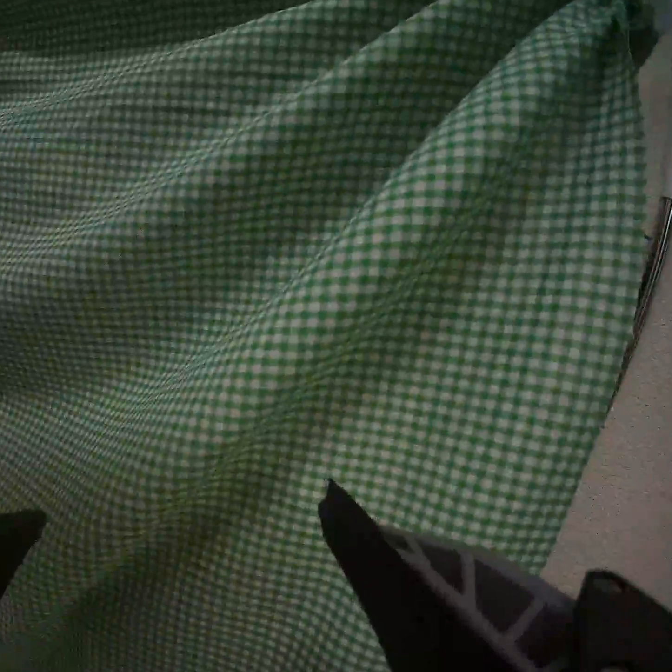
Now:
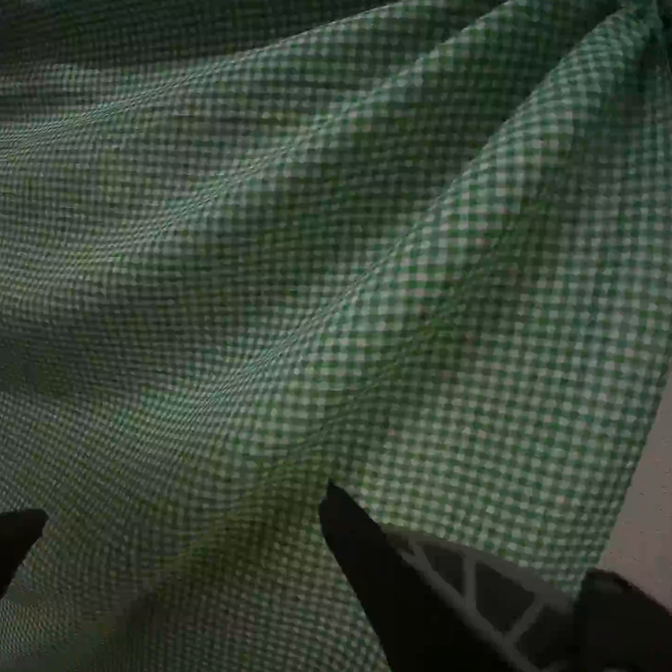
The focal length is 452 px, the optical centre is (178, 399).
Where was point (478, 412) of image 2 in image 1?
[418, 408]
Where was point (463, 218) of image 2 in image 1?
[407, 211]
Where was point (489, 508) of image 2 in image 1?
[432, 497]
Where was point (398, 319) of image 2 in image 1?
[336, 314]
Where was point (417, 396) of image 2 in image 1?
[357, 392]
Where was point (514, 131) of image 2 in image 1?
[460, 123]
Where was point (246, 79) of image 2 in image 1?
[190, 68]
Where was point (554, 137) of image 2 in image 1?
[502, 129]
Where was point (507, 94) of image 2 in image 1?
[456, 85]
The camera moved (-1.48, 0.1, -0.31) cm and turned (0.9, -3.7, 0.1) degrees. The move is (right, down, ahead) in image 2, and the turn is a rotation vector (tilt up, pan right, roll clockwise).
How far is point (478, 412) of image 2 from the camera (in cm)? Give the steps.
In image 1: (418, 408)
Lens distortion: too large to triangulate
Depth by eye ≈ 19.1 cm
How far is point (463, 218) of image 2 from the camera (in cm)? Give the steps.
In image 1: (407, 211)
Lens distortion: too large to triangulate
Depth by eye ≈ 16.6 cm
